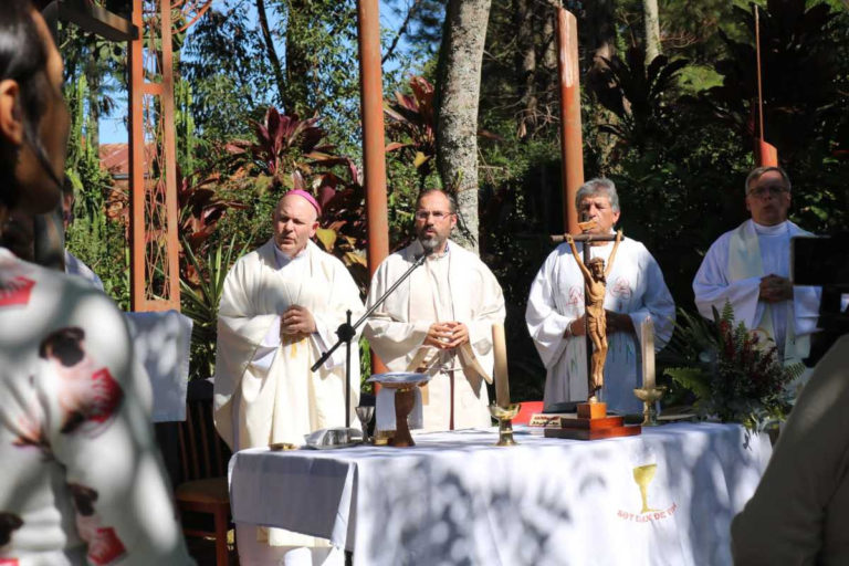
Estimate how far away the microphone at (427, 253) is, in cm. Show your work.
Opposite edges: (428, 239), (423, 264)
Physical size across the view: about 14.9 cm
Size in the image = sqrt((428 - 423)^2 + (264 - 239)^2) = 25 px
Focal length: about 1150 px
Distance from the camera = focal length * physical size / size in the image = 1150 * 14.9 / 25 = 685.4 cm
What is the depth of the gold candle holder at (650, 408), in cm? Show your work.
Opposite edges: (649, 387), (649, 426)
Physical size across the view: about 18.0 cm
Size in the image = 426 - 387 = 39 px
Distance from the camera = focal length * physical size / size in the image = 1150 * 18.0 / 39 = 530.8 cm
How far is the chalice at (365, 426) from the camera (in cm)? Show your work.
Opposite edges: (365, 405), (365, 442)
Physical size across the view: about 14.8 cm
Size in the image = 442 - 405 = 37 px
Distance from the camera = focal length * physical size / size in the image = 1150 * 14.8 / 37 = 460.0 cm
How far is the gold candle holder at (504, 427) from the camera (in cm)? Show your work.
Opposite edges: (505, 405), (505, 446)
Physical size across the view: about 15.9 cm
Size in the image = 446 - 405 = 41 px
Distance from the camera = focal length * physical size / size in the image = 1150 * 15.9 / 41 = 446.0 cm
